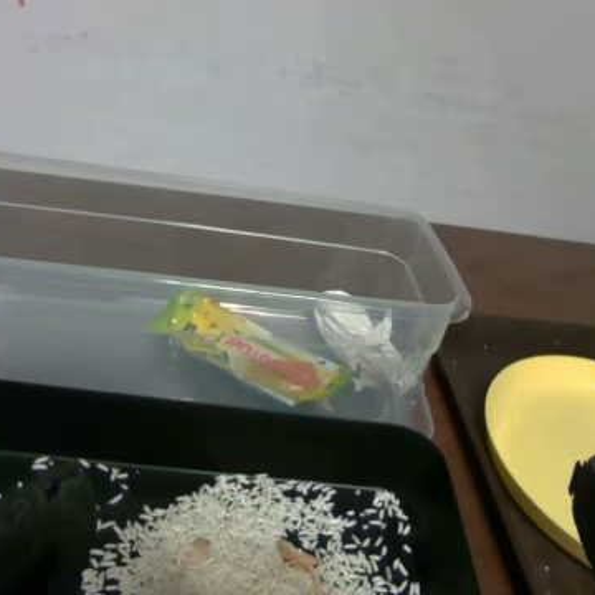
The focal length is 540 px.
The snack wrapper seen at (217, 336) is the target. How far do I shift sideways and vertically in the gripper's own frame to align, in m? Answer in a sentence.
The in-plane displacement from the gripper axis to the snack wrapper seen at (217, 336) amounts to 0.056m to the left and 0.063m down.
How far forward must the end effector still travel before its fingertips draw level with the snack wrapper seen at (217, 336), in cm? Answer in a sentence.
Along the gripper's pointing direction, the snack wrapper seen at (217, 336) lies ahead of the fingertips by 16.2cm.
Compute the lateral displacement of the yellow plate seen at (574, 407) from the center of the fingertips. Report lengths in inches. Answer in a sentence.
To line the gripper up with the yellow plate seen at (574, 407), it needs to move 6.9in to the right.
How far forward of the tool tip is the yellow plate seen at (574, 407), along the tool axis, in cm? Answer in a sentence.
The fingertips would draw level with the yellow plate seen at (574, 407) after a forward move of 23.8cm.
